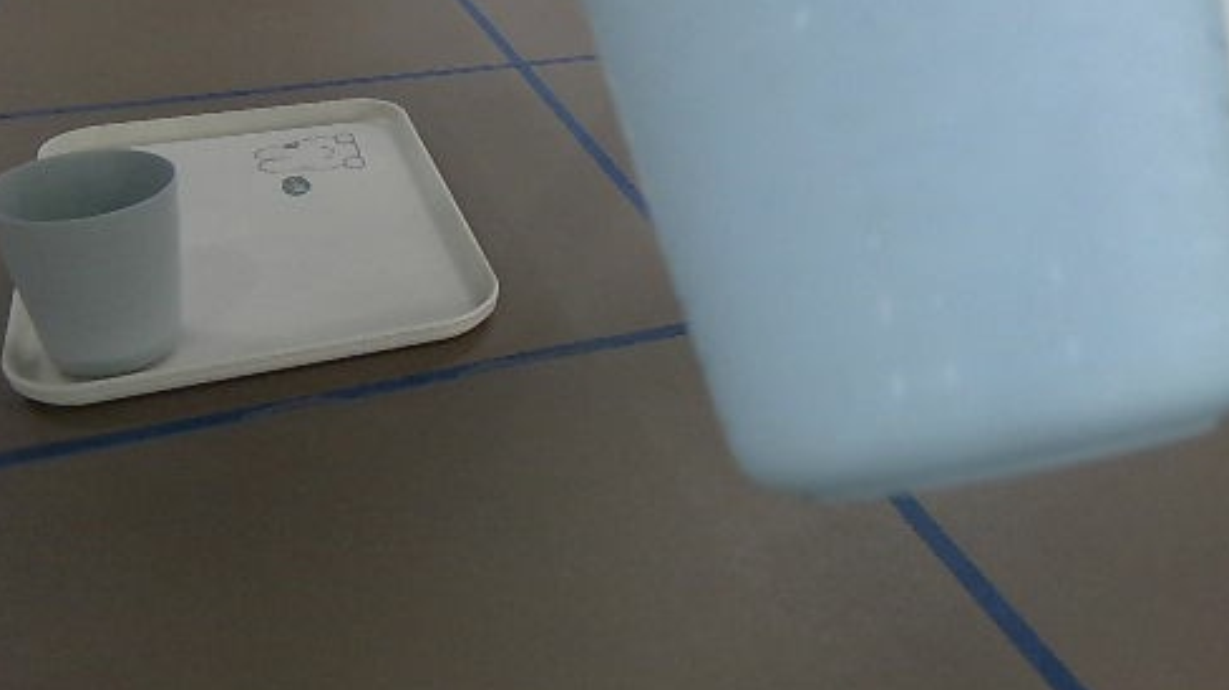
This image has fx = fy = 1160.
Swinging the camera left or right: which one points it more away from the pale grey-blue plastic IKEA cup seen at x=84, y=222? Answer in JSON.

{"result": "right"}

Pulling the tray seen at x=331, y=248 toward the side edge of the photo it's farthest from: right or left? Answer in JSON.

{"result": "right"}

